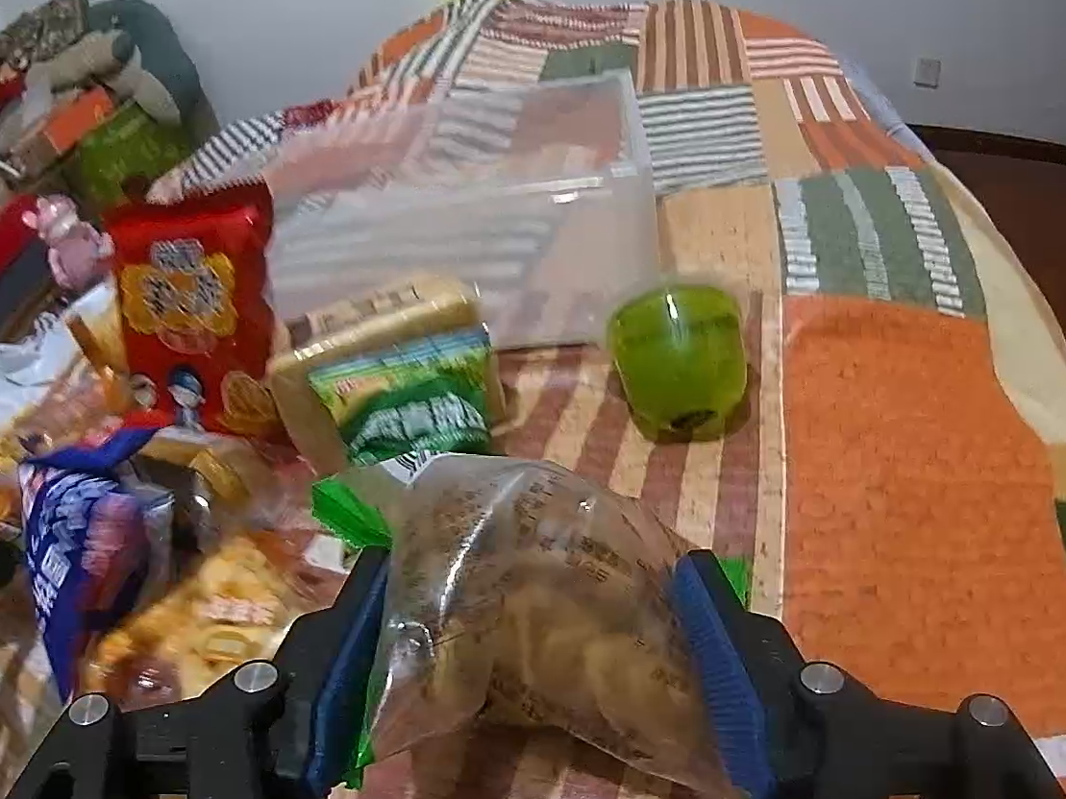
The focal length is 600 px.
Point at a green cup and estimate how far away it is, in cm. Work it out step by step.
Location: (679, 367)
Endpoints: (668, 283), (689, 441)
Span in pixels = sqrt((689 - 668)**2 + (441 - 283)**2) = 159 px
Real span ~ 5.4 cm
Depth = focal length * real span / span in pixels = 600 * 5.4 / 159 = 20.4 cm
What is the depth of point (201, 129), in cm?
150.4
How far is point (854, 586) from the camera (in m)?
0.141
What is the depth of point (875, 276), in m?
0.223
